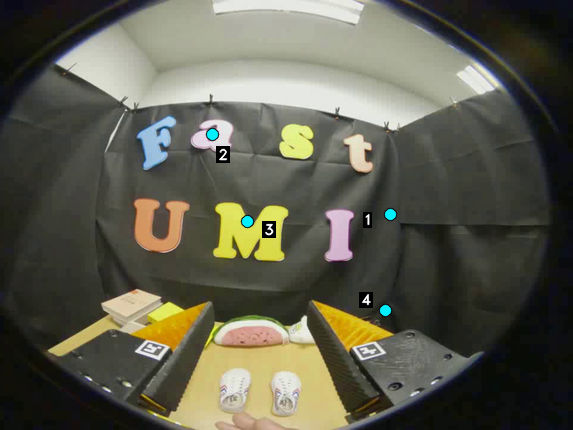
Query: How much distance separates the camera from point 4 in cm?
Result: Looks like 95.7 cm.
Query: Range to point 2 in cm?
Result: I'd say 89.8 cm.
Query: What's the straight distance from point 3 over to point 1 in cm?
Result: About 80.0 cm, straight-line.
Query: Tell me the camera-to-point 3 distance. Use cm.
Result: Around 88.9 cm.
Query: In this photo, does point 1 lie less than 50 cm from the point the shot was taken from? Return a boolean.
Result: False
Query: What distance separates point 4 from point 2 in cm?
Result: Estimated: 158.1 cm.
